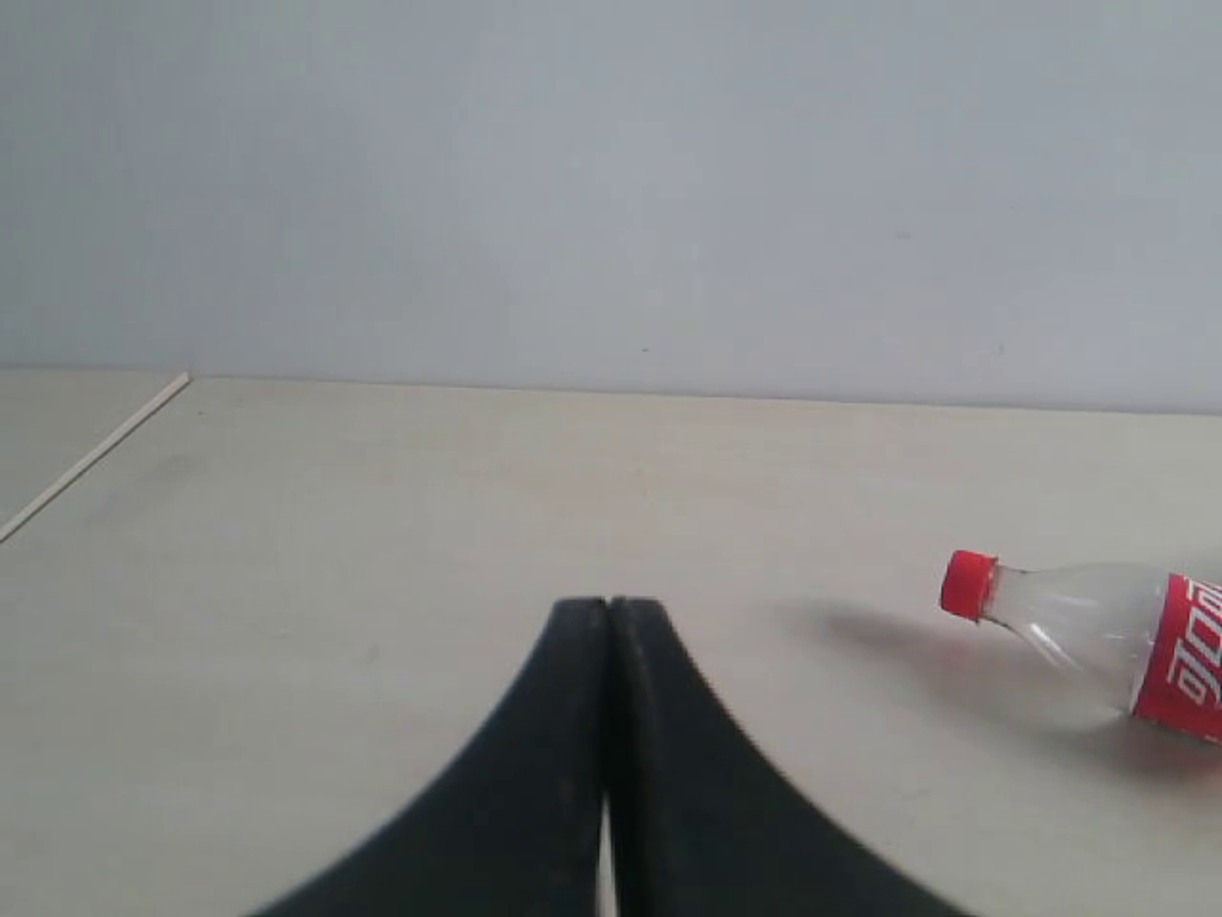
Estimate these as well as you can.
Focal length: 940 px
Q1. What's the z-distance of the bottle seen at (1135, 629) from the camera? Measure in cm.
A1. approximately 37.3cm

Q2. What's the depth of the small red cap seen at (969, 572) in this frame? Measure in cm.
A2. approximately 39.9cm

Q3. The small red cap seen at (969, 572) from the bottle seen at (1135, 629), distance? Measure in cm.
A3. approximately 6.3cm

